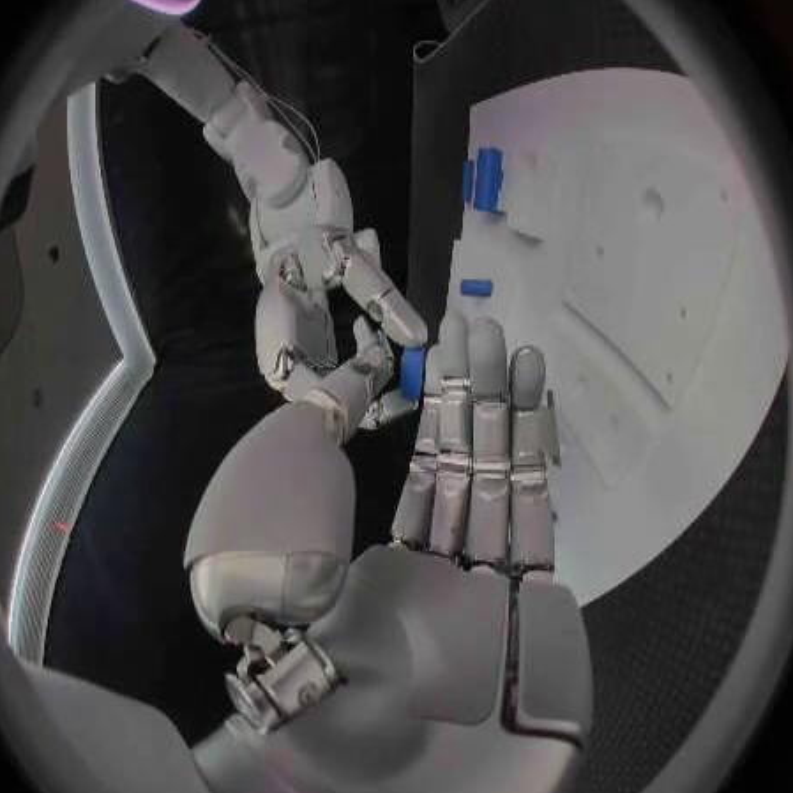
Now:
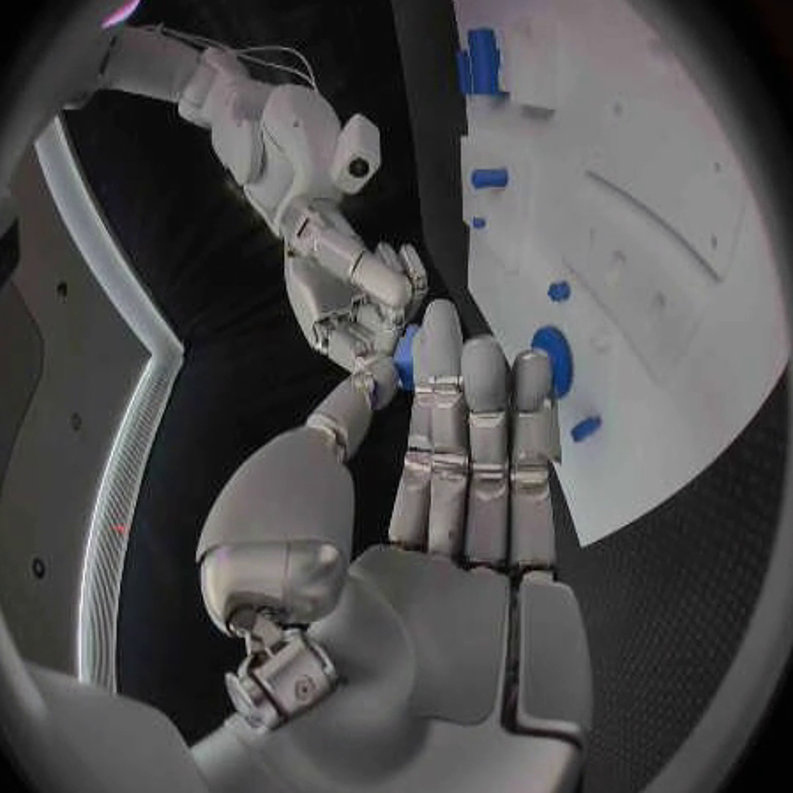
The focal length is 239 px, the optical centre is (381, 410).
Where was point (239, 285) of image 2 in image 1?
[222, 316]
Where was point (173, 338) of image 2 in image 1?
[148, 347]
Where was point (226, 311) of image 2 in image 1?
[204, 338]
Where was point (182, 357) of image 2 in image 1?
[153, 369]
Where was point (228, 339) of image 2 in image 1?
[201, 367]
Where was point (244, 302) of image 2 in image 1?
[223, 335]
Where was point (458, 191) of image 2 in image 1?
[444, 292]
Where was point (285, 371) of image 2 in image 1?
[252, 416]
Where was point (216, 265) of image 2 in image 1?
[203, 289]
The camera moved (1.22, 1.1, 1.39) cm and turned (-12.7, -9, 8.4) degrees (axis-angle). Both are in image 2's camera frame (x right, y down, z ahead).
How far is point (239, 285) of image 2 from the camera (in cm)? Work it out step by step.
Same point in image 1: (222, 316)
Lens distortion: too large to triangulate
Depth by eye ≈ 103.9 cm
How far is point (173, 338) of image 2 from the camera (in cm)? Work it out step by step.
Same point in image 1: (148, 347)
Lens distortion: too large to triangulate
Depth by eye ≈ 122.5 cm
